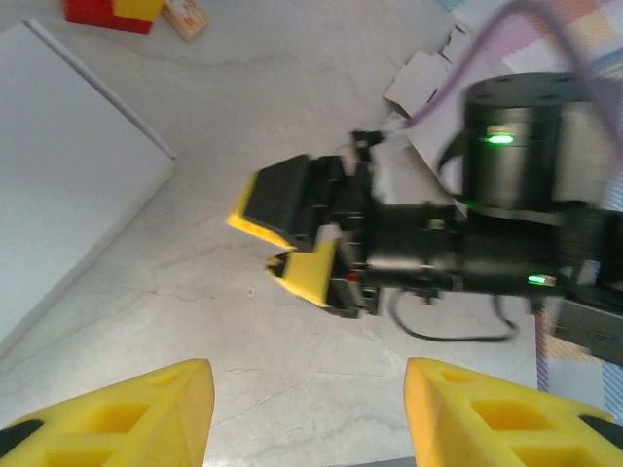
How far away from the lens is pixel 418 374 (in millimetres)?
83

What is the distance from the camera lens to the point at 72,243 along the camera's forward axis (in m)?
0.26

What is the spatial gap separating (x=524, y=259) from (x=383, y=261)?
0.08 m

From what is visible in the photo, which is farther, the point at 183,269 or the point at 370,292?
the point at 183,269

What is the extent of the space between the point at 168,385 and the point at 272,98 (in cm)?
37.6

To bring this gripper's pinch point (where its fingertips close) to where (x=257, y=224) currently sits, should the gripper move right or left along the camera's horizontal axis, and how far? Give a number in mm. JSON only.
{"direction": "left", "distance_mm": 29}

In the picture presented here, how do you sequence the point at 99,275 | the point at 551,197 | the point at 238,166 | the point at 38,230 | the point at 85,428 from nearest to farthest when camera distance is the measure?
the point at 85,428 → the point at 551,197 → the point at 38,230 → the point at 99,275 → the point at 238,166

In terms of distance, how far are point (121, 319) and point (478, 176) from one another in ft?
0.88

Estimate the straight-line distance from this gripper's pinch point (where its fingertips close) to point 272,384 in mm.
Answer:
292

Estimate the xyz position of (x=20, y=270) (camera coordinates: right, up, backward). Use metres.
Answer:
(-0.178, -0.023, -0.236)

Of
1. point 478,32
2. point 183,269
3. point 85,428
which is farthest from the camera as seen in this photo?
point 478,32

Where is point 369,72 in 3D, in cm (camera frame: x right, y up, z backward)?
(8.5, 21.8, -51.0)

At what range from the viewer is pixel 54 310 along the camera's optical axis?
26.9cm

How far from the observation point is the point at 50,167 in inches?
10.00

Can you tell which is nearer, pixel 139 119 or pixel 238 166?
pixel 139 119

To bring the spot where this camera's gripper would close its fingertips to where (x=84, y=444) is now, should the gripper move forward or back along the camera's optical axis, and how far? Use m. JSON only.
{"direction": "back", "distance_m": 0.035}

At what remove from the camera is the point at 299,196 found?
0.748ft

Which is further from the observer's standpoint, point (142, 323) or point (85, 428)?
point (142, 323)

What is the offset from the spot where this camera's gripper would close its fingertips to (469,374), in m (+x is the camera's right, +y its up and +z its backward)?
(0.034, 0.006, 0.013)

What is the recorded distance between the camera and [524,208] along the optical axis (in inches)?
7.30

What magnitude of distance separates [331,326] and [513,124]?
295 millimetres

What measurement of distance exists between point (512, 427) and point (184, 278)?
0.960 ft

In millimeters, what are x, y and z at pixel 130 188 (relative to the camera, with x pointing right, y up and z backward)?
(-129, 34, -282)

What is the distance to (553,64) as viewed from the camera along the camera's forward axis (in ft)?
2.51

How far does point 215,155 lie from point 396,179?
257mm

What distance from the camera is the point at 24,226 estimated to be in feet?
0.79

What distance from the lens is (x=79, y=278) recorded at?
0.28 meters
